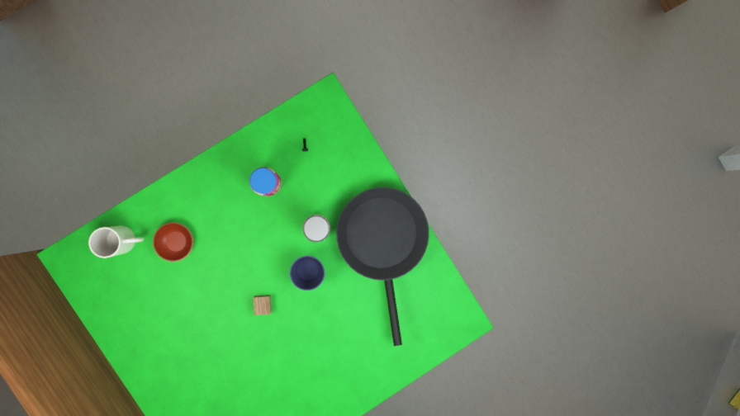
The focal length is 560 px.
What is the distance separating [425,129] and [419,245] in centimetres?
76.4

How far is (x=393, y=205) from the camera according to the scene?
4.833 feet

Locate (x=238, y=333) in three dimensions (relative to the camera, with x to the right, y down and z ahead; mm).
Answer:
(-341, 324, 1445)

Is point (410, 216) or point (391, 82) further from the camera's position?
point (391, 82)

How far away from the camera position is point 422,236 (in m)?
1.457

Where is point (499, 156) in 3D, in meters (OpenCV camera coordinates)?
(0.495, -0.198, 2.134)

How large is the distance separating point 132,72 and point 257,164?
889 mm

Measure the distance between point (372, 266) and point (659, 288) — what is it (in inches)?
53.19

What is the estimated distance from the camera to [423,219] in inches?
57.00

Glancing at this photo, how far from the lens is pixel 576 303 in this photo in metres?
2.163

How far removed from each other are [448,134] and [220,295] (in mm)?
1085

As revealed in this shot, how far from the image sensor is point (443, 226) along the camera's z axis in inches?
83.36

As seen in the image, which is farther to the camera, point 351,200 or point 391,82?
point 391,82

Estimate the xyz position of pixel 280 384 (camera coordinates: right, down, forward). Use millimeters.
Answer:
(-234, 460, 1455)

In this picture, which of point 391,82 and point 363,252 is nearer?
point 363,252

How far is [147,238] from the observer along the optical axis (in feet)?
4.672

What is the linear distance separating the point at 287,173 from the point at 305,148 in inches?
3.17

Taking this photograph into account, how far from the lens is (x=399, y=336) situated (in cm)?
141.0

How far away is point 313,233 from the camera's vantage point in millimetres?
1338

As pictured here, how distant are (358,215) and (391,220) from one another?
0.089 metres

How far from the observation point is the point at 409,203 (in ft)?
4.775
